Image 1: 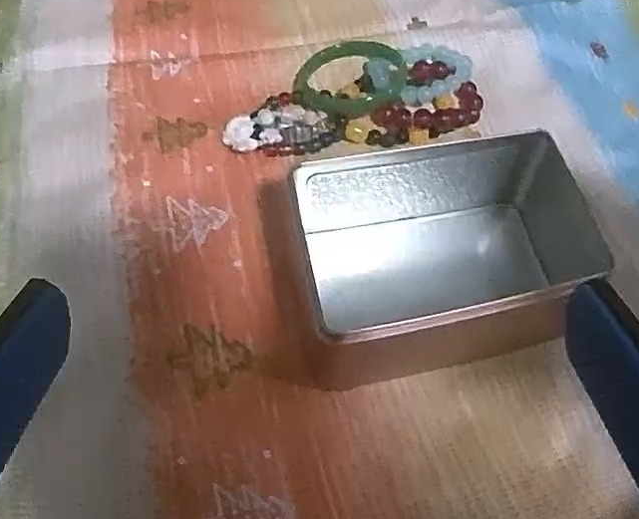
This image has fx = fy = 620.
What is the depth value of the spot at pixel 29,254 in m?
It's about 0.323 meters away.
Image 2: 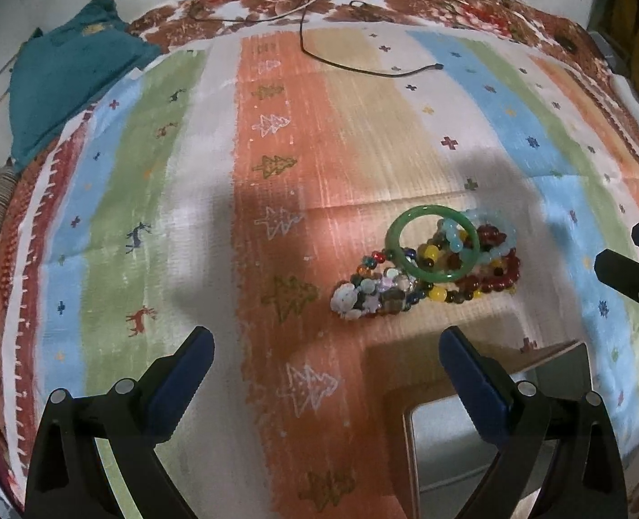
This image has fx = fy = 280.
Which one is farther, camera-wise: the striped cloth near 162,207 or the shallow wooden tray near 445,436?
The striped cloth, it's more distant.
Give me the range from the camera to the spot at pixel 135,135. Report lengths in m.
0.295 meters.
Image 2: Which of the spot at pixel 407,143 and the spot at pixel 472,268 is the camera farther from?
I think the spot at pixel 407,143.
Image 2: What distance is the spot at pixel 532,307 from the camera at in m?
That's 0.197 meters.
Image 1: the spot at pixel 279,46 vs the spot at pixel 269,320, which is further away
The spot at pixel 279,46, it's more distant.
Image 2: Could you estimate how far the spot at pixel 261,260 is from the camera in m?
Its depth is about 0.220 meters.
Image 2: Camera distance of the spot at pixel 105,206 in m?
It's about 0.251 meters away.
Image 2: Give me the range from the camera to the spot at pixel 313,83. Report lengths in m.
Estimated at 0.311 meters.
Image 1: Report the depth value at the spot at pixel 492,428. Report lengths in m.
That's 0.291 meters.
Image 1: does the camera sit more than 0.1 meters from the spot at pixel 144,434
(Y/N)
Y
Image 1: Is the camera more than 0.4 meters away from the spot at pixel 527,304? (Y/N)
N
